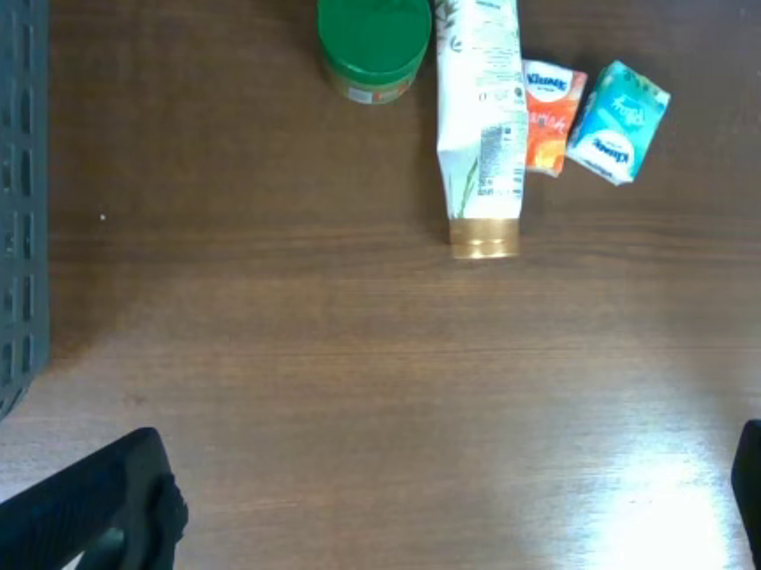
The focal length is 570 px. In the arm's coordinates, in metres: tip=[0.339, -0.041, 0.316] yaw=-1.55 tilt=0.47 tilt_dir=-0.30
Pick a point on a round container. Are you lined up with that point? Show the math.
Round container: at (374, 7)
Going straight down, the gripper lands at: (382, 295)
Offset right in the image ≈ -0.009 m
Offset up in the image ≈ 0.172 m
Image right, in the arm's axes = (cos(yaw), sin(yaw)) = (cos(-1.55), sin(-1.55)) = (0.021, -1.000)
Image up, in the arm's axes = (-sin(yaw), cos(yaw)) = (1.000, 0.021)
Move = offset right × image right + offset up × image up = -0.009 × (0.021, -1.000) + 0.172 × (1.000, 0.021) = (0.172, 0.013) m
Target = tip + move = (0.339, -0.041) + (0.172, 0.013) = (0.511, -0.028) m
Distance to move = √(0.172² + 0.013²) = 0.172 m
Lined up (within 0.02 m)? 0.172 ≥ 0.02, so no
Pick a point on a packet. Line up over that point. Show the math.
Packet: at (554, 83)
Going straight down, the gripper lands at: (382, 295)
Offset right in the image ≈ 0.118 m
Offset up in the image ≈ 0.154 m
Image right, in the arm's axes = (cos(yaw), sin(yaw)) = (cos(-1.55), sin(-1.55)) = (0.021, -1.000)
Image up, in the arm's axes = (-sin(yaw), cos(yaw)) = (1.000, 0.021)
Move = offset right × image right + offset up × image up = 0.118 × (0.021, -1.000) + 0.154 × (1.000, 0.021) = (0.156, -0.115) m
Target = tip + move = (0.339, -0.041) + (0.156, -0.115) = (0.495, -0.156) m
Distance to move = √(0.156² + (-0.115)²) = 0.194 m
Lined up to begin with (within 0.02 m)? 0.194 ≥ 0.02, so no
